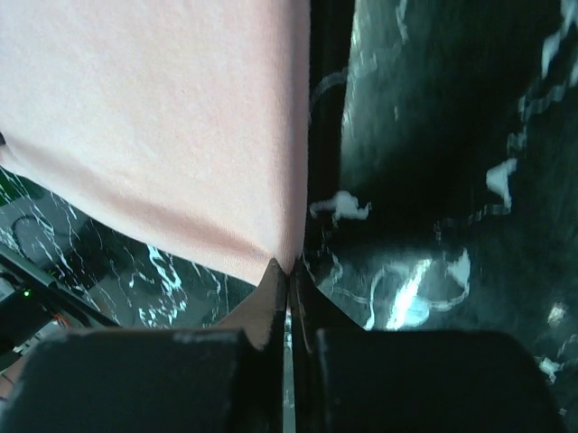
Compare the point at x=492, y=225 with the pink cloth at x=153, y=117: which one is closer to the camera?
The point at x=492, y=225
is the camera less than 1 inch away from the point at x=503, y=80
No
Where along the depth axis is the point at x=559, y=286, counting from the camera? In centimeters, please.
9.7 centimeters
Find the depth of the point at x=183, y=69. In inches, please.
4.4 inches
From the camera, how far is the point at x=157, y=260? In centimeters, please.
22.7 centimeters
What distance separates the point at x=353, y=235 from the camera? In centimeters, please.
12.5 centimeters
